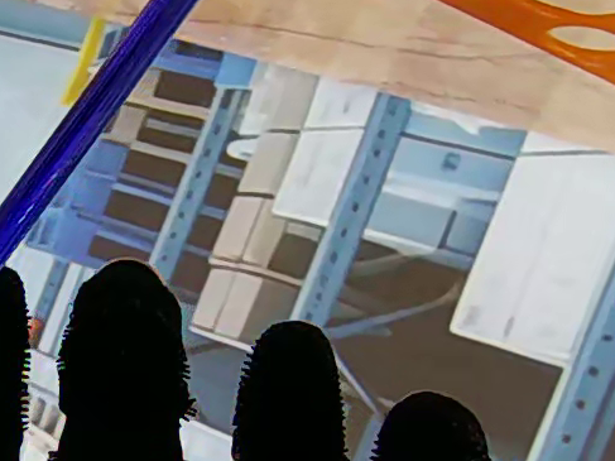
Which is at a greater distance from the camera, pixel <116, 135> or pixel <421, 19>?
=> Looks like pixel <116, 135>.
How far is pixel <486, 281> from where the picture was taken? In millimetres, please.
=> It's roughly 432 mm from the lens.
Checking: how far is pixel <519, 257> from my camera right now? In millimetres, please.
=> Estimated at 433 mm.
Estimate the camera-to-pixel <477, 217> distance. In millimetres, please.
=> Roughly 442 mm.
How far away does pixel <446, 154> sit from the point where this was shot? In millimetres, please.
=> About 454 mm.
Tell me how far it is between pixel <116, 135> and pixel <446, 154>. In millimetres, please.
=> They're about 210 mm apart.
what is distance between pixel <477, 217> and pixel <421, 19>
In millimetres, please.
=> Roughly 134 mm.
